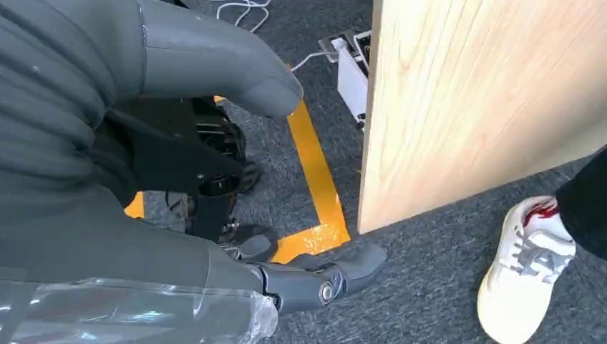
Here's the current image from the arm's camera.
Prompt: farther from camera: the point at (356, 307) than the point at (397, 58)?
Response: Yes

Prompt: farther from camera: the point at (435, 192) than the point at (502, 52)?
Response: Yes

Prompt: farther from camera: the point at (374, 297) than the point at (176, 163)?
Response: Yes

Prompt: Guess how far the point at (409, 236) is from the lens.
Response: The camera is 0.707m from the point at (409, 236).

